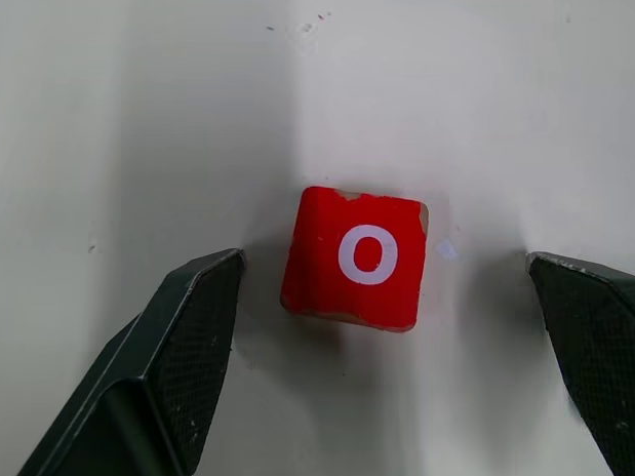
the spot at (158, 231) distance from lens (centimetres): 10.7
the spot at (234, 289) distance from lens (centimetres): 9.6
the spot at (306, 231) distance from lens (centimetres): 9.6
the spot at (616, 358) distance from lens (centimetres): 7.0
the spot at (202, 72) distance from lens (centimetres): 11.9
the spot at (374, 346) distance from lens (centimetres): 10.0
